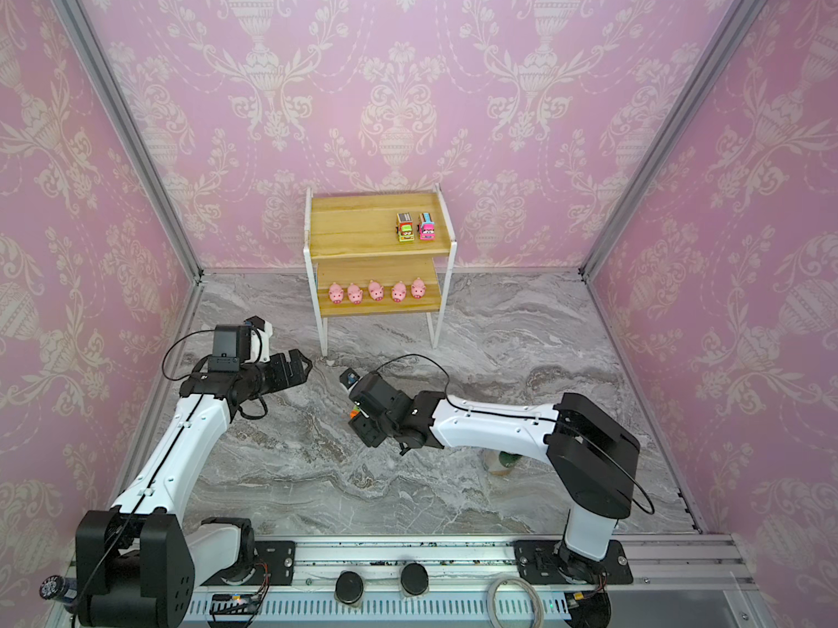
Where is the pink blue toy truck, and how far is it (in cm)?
(426, 229), 81.0 cm
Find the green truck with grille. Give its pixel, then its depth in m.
(404, 227), 0.810 m
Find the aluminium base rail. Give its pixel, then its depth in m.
(234, 563), 0.641 m
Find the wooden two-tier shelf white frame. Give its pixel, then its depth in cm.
(375, 251), 81.2 cm
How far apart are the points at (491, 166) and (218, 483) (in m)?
0.952
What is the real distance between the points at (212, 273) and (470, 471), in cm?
91.5
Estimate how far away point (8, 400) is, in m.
0.638
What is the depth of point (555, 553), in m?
0.749
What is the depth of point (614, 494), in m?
0.454
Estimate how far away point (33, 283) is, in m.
0.681
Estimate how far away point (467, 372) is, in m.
1.017
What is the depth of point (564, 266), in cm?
128.2
